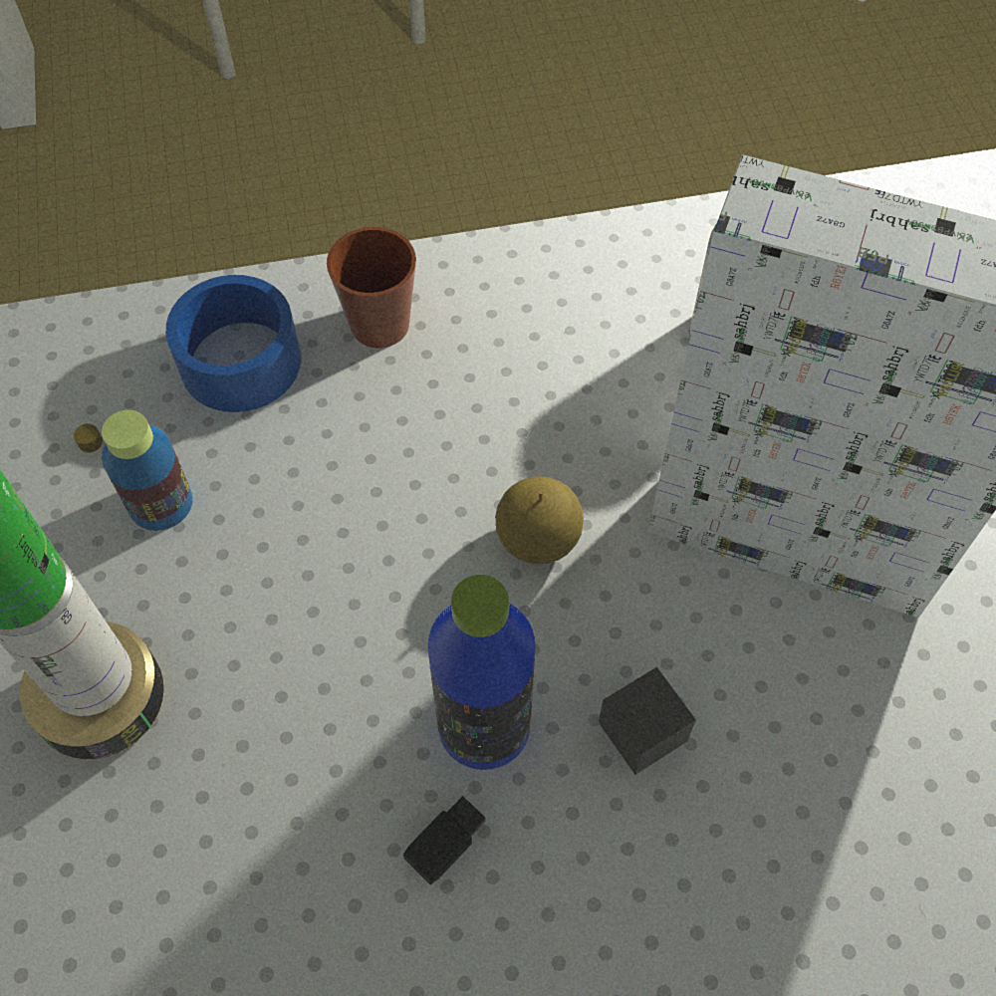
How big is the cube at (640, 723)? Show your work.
Physical span ≈ 5.3 cm
Opposite edges: (612, 743), (679, 697)
Span in the image = √((679 - 612)² + (743 - 697)²) = 81 px
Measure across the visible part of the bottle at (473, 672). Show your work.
Physical span ≈ 5.7 cm
Opposite edges: (430, 672), (533, 672)
Span in the image = 533 - 430 = 103 px
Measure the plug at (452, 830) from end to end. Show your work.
Physical span ≈ 5.1 cm
Opposite edges: (416, 869), (475, 807)
Span in the image = √((475 - 416)² + (869 - 807)²) = 86 px
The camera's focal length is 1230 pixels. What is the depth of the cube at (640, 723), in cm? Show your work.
Depth = focal length · physical span / span in the image = 1230 · 5.3 / 81 = 80.5 cm
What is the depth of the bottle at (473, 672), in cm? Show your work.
Depth = focal length · physical span / span in the image = 1230 · 5.7 / 103 = 68.1 cm
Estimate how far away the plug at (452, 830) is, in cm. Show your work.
Depth = focal length · physical span / span in the image = 1230 · 5.1 / 86 = 72.9 cm
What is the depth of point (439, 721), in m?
0.76
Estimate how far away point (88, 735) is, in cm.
76.6
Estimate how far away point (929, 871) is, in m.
0.76
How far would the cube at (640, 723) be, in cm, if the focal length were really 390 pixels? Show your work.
Depth = focal length · physical span / span in the image = 390 · 5.3 / 81 = 25.5 cm
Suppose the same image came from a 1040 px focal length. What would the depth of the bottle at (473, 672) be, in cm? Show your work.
Depth = focal length · physical span / span in the image = 1040 · 5.7 / 103 = 57.6 cm
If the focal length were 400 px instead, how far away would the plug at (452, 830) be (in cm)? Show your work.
Depth = focal length · physical span / span in the image = 400 · 5.1 / 86 = 23.7 cm
